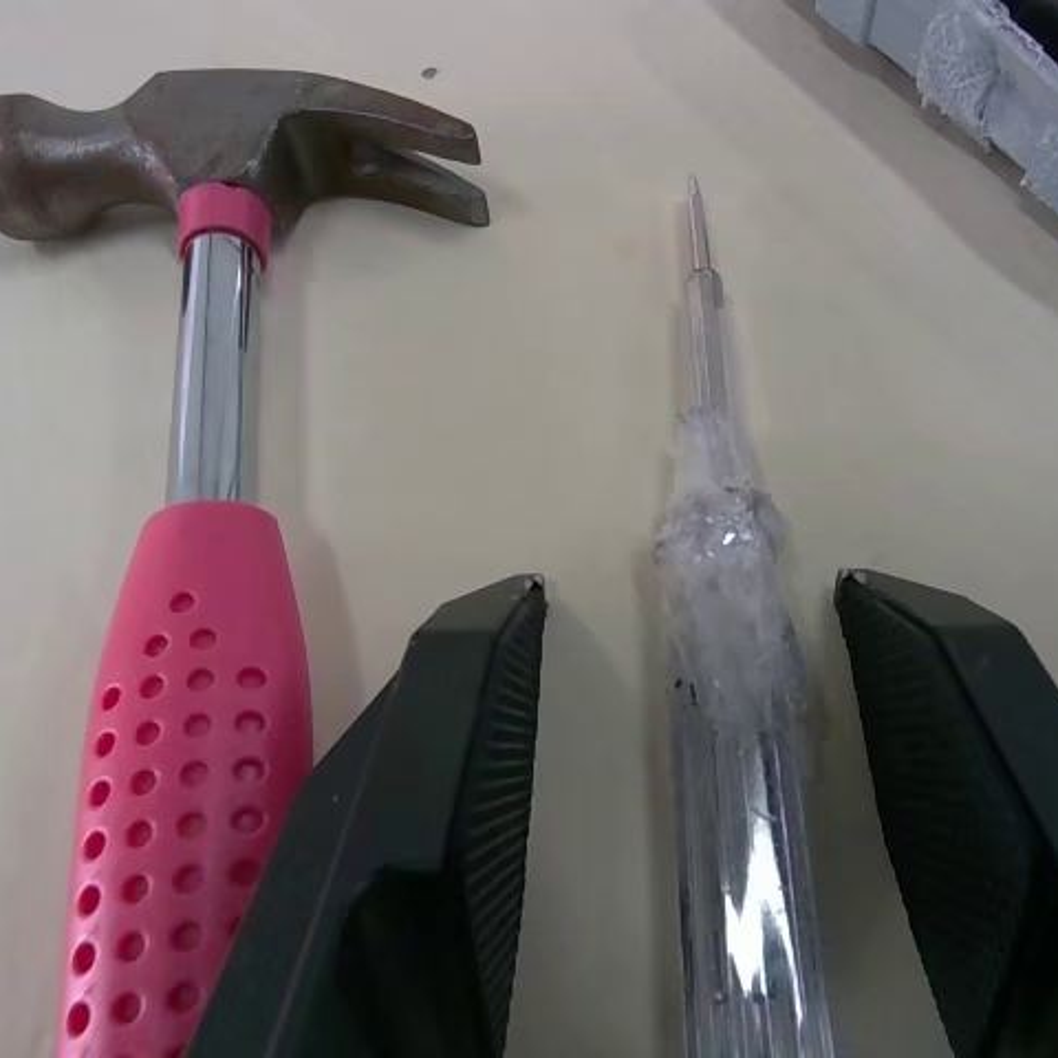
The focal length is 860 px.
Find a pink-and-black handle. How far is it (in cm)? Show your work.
Location: (197, 759)
Opposite edges: (112, 617), (300, 639)
Size in the image = √((300 - 112)² + (639 - 617)²) = 189 px
Actual size ≈ 1.9 cm
Distance from the camera = focal length × actual size / size in the image = 860 × 1.9 / 189 = 8.6 cm
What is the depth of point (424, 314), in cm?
12.9
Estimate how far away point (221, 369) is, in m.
0.111
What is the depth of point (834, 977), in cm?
8.4
